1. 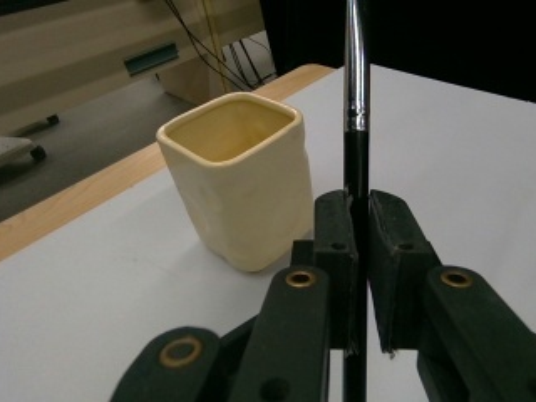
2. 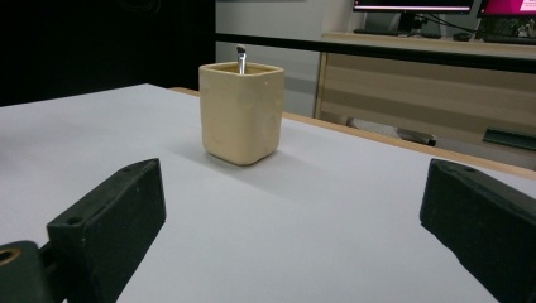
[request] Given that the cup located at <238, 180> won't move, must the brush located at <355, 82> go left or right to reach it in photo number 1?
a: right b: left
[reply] b
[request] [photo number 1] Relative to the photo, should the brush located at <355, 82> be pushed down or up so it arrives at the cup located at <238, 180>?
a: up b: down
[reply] b
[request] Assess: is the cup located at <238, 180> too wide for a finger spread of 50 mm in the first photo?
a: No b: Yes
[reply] b
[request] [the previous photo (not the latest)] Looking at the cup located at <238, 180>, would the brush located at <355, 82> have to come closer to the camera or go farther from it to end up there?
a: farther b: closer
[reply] a
